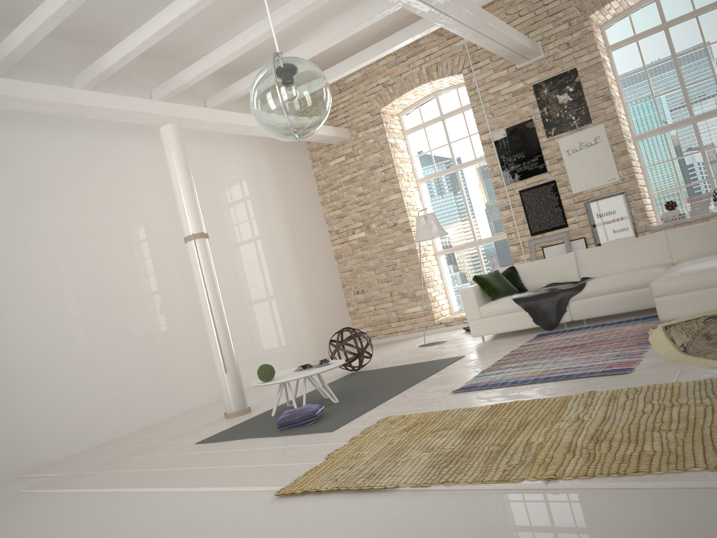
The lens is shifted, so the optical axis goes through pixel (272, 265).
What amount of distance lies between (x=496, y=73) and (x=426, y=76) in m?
1.09

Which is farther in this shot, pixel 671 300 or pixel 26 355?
pixel 26 355

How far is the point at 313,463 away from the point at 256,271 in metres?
5.73

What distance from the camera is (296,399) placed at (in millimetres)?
6416

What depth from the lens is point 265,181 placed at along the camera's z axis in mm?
10032

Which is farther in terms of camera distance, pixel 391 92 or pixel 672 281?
pixel 391 92

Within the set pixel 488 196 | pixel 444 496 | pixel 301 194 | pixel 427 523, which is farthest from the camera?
pixel 301 194

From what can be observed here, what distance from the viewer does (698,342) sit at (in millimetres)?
4254

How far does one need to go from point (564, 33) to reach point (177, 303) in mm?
6315

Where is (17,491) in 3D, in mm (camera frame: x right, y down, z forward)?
(-2160, 1913, 5296)

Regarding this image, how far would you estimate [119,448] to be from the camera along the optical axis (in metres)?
6.11

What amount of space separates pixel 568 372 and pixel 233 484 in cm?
258

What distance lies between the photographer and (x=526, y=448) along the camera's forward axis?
3.03 meters

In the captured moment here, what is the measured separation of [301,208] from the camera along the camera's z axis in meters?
10.6

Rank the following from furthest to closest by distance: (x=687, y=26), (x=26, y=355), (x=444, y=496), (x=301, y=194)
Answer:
(x=301, y=194) → (x=687, y=26) → (x=26, y=355) → (x=444, y=496)

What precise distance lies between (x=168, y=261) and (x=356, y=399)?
11.5 feet

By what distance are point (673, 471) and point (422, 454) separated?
1.25 meters

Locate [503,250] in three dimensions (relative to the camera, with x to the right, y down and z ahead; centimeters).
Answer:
(366, -24, 989)

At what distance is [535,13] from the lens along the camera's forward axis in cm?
863

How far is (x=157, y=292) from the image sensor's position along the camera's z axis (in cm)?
782

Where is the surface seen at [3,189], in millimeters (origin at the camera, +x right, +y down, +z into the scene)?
(-2832, -802, 6565)

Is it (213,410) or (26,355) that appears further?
(213,410)

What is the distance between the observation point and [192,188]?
6.53m
